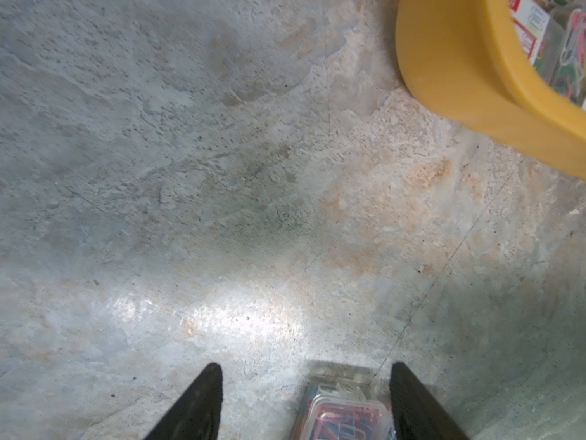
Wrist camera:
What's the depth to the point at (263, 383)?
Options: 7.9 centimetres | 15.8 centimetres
15.8 centimetres
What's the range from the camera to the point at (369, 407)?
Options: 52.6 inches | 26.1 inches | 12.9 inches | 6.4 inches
6.4 inches
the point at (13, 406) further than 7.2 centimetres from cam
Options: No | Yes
Yes
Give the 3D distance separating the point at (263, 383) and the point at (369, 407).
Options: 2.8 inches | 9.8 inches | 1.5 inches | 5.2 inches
2.8 inches
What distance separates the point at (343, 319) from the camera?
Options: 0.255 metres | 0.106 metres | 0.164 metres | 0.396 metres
0.164 metres
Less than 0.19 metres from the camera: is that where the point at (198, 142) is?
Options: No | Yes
Yes
